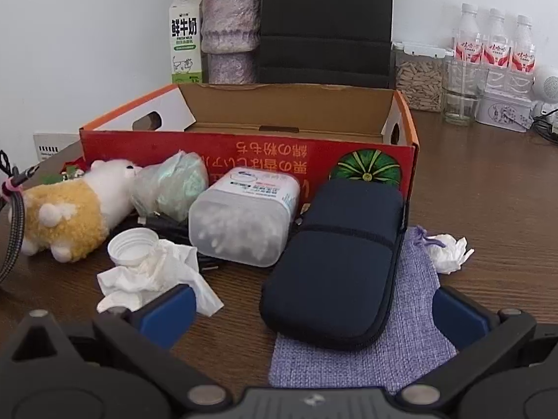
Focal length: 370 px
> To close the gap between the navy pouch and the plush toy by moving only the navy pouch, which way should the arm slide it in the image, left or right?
left
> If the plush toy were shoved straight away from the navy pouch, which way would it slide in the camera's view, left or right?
left
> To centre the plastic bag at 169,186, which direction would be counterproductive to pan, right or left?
right
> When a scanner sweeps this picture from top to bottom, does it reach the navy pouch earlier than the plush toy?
no
